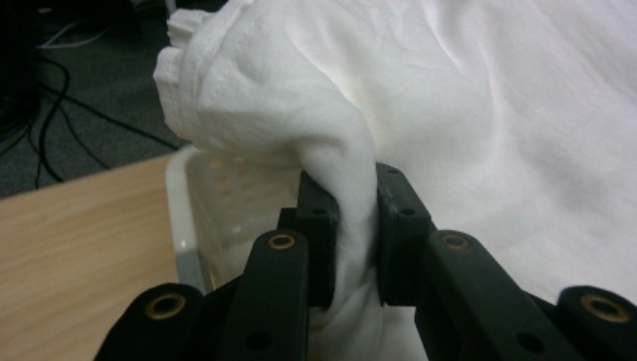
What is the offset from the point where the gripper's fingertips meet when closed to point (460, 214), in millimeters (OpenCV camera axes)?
(46, 6, 14)

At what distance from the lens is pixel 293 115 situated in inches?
3.31

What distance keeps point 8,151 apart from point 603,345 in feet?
4.981

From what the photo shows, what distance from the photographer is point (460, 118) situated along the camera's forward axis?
122mm

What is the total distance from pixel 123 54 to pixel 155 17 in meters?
0.342

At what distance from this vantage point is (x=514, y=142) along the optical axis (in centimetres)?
13.7

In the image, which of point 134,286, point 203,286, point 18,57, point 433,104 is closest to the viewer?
point 433,104

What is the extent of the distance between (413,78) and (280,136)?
0.054m

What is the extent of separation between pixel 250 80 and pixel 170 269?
190 mm

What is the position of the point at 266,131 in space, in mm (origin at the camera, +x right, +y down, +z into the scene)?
(-14, -13, 86)

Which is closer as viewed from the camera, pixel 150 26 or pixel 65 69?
pixel 65 69

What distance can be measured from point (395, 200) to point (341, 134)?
0.022m

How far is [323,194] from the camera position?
0.283 feet

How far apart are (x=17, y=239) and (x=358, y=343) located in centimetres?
28.3

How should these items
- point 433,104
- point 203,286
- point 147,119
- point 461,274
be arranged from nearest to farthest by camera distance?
1. point 461,274
2. point 433,104
3. point 203,286
4. point 147,119

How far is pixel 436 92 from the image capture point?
0.378 feet

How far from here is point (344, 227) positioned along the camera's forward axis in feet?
0.283

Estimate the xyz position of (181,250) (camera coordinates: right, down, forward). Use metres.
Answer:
(-0.065, 0.033, 0.153)

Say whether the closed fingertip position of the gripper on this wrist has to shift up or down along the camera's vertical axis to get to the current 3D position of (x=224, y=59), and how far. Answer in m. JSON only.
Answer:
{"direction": "up", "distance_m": 0.040}

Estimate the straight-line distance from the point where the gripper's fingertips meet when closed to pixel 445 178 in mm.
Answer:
42

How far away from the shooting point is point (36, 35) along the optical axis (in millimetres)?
1424

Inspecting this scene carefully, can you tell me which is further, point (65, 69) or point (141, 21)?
point (141, 21)

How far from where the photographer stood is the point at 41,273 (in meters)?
0.226

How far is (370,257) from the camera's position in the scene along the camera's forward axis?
0.086m

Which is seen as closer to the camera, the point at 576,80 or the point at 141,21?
the point at 576,80

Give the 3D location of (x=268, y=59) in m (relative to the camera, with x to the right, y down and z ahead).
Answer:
(-0.013, -0.032, 0.086)

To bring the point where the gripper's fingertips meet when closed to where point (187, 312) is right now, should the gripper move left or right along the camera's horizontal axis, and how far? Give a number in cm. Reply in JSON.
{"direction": "left", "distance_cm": 3.2}
